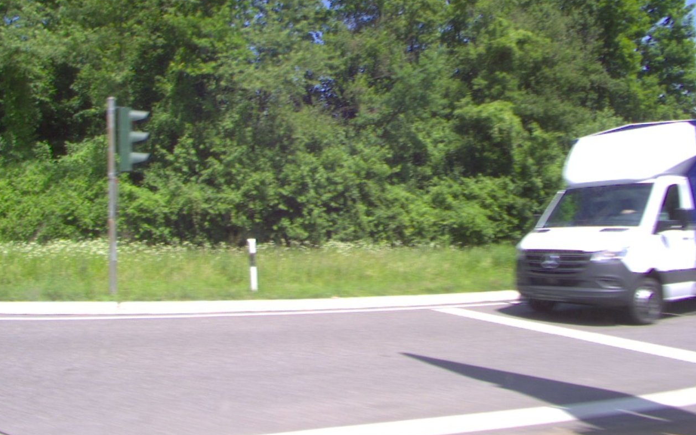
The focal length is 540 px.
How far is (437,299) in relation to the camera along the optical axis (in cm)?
1082

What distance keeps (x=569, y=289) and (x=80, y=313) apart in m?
7.77

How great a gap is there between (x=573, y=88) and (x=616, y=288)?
2664cm

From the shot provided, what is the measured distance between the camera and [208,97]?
85.0ft

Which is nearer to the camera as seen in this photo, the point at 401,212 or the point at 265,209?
the point at 265,209

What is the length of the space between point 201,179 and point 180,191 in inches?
47.2

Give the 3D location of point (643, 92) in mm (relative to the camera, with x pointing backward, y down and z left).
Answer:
(-37106, -7826, -19222)

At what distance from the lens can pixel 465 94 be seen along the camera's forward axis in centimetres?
2927

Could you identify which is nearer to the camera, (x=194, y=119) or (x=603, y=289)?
(x=603, y=289)

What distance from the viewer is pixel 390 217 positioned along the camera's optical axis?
75.4 ft

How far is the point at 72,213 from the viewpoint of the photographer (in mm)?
18644

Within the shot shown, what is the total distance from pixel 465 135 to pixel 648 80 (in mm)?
19062

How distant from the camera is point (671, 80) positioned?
133ft

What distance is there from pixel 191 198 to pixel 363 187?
7.02m

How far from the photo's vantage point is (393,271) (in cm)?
1582

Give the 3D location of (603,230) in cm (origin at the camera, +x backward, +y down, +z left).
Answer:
(-879, 19, -394)

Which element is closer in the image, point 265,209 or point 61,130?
point 265,209

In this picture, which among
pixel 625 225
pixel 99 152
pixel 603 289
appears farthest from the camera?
pixel 99 152

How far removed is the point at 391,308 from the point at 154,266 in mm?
6866

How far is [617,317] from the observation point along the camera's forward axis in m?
9.39

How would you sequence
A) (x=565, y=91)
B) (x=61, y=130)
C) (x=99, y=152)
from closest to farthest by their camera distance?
(x=99, y=152) → (x=61, y=130) → (x=565, y=91)

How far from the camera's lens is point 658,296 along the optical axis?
8.50m

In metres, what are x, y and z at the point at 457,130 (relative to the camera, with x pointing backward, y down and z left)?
(-25.71, -3.91, -5.03)
